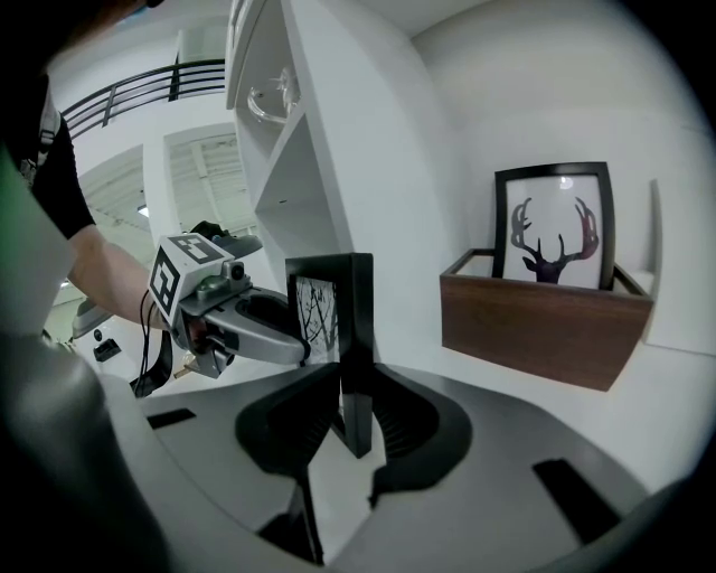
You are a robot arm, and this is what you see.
Of the two, the spot at pixel (434,276) and the spot at pixel (301,372), the one nearest the camera is the spot at pixel (301,372).
The picture puts the spot at pixel (233,262) at a depth of 172 millimeters.
Of the spot at pixel (293,272) and the spot at pixel (440,268), the one farther from the camera is the spot at pixel (440,268).
Judging by eye, the spot at pixel (276,369) is 225 millimeters from the camera.
The spot at pixel (489,156) has a depth from the camera of 173 millimeters.
